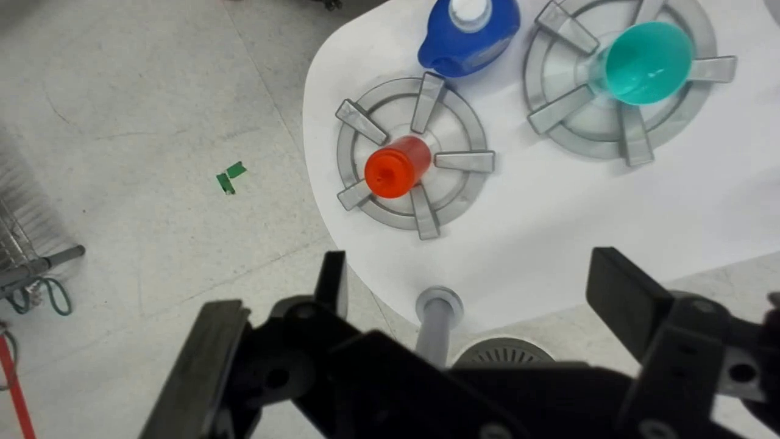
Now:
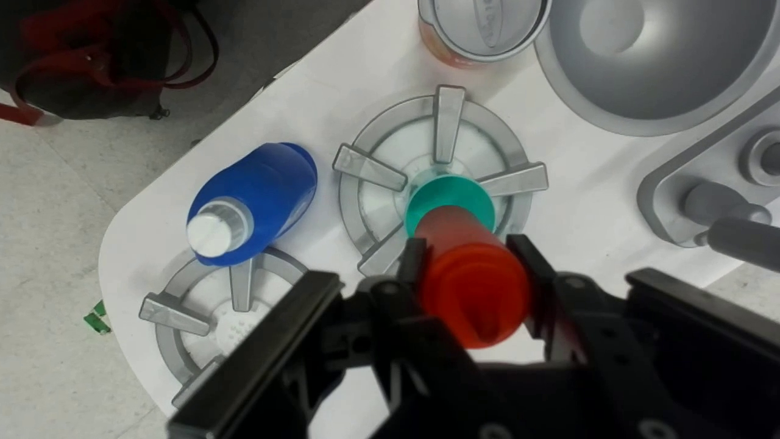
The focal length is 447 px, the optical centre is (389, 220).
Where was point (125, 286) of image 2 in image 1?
[326, 94]
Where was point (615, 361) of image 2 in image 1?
on the gripper
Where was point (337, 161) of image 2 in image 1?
[543, 14]
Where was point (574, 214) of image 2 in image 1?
[741, 123]
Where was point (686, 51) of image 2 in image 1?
out of view
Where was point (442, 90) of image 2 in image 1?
out of view
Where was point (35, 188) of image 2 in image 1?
[208, 53]
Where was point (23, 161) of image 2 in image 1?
[206, 27]
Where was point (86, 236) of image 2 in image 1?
[237, 104]
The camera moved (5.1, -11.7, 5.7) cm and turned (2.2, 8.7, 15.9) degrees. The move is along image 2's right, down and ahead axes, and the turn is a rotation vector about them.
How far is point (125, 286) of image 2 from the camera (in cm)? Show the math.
Same point in image 1: (326, 94)
Lens distortion: small
Without the rotation = (326, 94) rotated by (-2.2, -8.7, -15.9) degrees = (225, 140)
Disparity in y = 140 - 286 = -146 px
Pixels from centre = 140 - 220 = -80 px
Depth = (focal length * move down - pixels from centre * move ahead) / disparity = (447 * (-11.7) - (-80) * 5.7) / (-146) = (-5229.9 - (-456)) / (-146) = -4773.9 / (-146) = 32.7 cm
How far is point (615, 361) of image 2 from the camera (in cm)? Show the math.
Same point in image 1: it moves with the camera, so can't triangulate
Depth by eye ~ 8.7 cm
